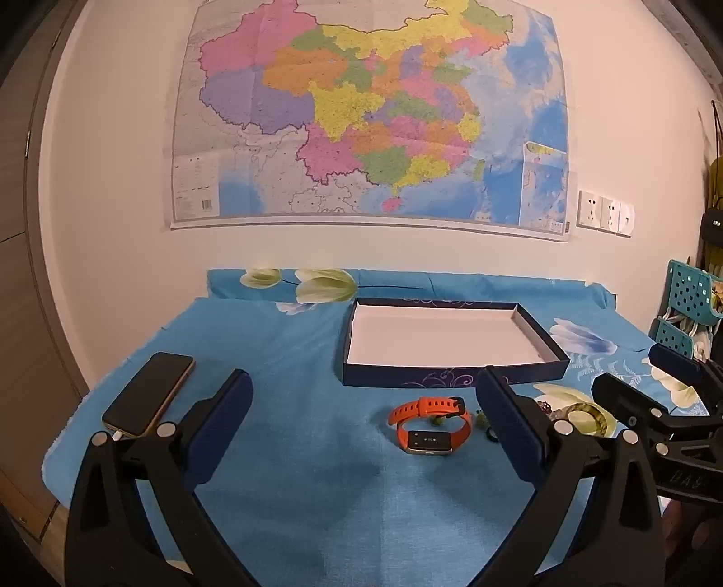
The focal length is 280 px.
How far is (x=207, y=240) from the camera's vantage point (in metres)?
0.54

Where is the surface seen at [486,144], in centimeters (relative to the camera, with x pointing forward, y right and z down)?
(45.8, 24.6, -29.3)

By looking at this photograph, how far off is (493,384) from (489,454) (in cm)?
18.1

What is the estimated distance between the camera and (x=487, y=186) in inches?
19.33

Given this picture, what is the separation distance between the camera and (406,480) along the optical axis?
19.1 cm

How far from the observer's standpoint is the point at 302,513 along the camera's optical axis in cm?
15.7

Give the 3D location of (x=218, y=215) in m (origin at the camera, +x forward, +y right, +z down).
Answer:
(0.520, -0.308, -0.162)

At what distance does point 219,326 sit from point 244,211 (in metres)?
0.25

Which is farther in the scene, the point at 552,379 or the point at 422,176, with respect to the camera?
the point at 422,176

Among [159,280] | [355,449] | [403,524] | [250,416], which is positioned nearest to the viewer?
[403,524]

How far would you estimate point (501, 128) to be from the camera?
443 millimetres

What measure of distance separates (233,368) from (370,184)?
15.48 inches

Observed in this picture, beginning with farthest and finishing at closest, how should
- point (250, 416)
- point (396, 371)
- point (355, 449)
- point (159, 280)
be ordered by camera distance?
point (159, 280) > point (396, 371) > point (250, 416) > point (355, 449)

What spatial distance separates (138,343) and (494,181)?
41.27 inches

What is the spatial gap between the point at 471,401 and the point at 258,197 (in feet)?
1.67

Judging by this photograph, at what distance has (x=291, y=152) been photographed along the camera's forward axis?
47.7 centimetres

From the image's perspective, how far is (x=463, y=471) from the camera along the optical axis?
0.19 metres

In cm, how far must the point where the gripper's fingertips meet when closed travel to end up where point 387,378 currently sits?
18.0

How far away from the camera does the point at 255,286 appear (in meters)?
0.54

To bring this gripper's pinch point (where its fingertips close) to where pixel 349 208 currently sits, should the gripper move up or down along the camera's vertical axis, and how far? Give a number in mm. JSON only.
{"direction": "up", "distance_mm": 193}

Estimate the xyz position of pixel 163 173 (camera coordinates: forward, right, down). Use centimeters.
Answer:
(47.9, -46.5, -27.6)

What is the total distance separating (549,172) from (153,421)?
0.79 metres

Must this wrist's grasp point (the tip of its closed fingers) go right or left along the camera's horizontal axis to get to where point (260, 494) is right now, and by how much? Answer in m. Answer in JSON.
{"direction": "left", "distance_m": 0.082}

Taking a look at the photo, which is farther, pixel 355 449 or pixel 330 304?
pixel 330 304

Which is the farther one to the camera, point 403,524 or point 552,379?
point 552,379

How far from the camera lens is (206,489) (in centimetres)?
15.9

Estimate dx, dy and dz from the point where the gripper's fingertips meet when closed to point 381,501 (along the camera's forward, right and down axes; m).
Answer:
(0.041, 0.014, 0.130)
